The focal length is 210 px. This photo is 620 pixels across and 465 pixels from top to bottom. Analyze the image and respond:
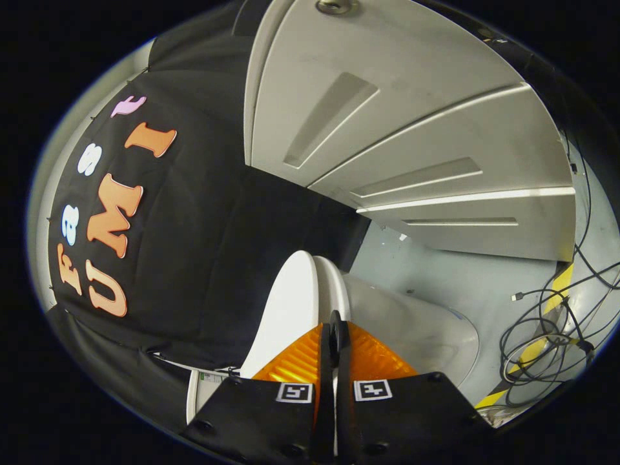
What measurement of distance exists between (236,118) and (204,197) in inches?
17.69

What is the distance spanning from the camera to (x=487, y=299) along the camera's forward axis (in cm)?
36.2

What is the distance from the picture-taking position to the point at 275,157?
0.950 feet

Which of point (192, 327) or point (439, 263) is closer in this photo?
point (439, 263)

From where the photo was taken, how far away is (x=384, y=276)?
2.643 ft

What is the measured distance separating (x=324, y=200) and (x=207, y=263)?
689 millimetres

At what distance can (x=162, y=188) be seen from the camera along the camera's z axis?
77.5 cm

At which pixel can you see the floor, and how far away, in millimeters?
[471, 278], 447 millimeters

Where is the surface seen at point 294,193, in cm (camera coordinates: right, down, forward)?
(-8.0, -21.8, 101.5)

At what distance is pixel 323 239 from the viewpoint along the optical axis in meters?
1.15

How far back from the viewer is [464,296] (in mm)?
439

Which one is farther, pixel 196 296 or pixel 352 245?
pixel 352 245

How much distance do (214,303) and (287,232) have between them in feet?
1.91

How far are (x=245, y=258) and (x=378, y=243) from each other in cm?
64.4

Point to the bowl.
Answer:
(425,330)

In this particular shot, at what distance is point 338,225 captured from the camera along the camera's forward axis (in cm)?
116.4

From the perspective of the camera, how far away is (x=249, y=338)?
1137 mm

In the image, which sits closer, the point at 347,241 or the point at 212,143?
the point at 212,143

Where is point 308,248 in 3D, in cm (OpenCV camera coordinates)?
(-1.0, 9.6, 112.0)
